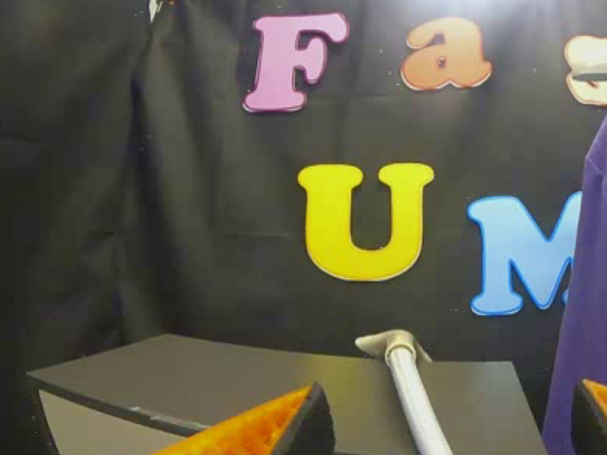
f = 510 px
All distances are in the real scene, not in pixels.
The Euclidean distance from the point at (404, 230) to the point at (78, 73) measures 3 feet.
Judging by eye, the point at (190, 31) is 4 feet from the camera.
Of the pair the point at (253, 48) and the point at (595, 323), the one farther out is the point at (253, 48).
